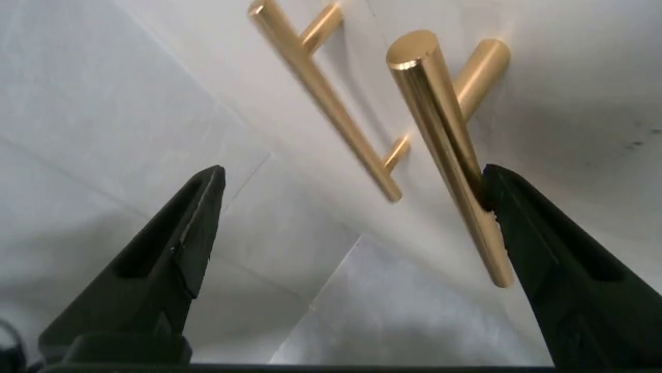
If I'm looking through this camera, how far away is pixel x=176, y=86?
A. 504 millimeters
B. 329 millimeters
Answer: A
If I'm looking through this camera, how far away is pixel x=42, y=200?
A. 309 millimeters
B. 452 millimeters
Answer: B
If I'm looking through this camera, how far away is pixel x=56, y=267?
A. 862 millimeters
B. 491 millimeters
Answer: B
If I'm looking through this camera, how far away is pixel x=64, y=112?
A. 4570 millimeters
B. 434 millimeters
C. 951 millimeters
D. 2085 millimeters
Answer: B
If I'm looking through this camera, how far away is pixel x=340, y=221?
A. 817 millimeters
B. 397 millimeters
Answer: A
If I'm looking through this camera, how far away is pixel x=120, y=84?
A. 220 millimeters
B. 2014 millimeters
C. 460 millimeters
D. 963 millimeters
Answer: C
